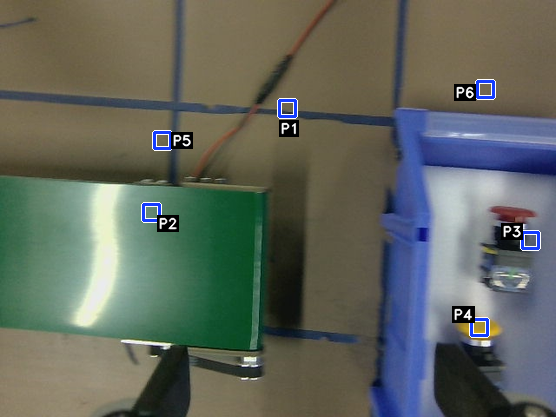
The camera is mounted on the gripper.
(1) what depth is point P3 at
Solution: 40.3 cm.
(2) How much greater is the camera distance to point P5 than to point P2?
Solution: 6.8 cm.
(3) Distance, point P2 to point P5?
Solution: 10.4 cm.
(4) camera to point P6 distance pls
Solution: 41.8 cm.
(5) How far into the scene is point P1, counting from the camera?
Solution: 43.2 cm.
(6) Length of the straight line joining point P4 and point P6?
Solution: 24.2 cm.
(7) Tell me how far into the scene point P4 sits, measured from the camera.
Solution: 38.5 cm.
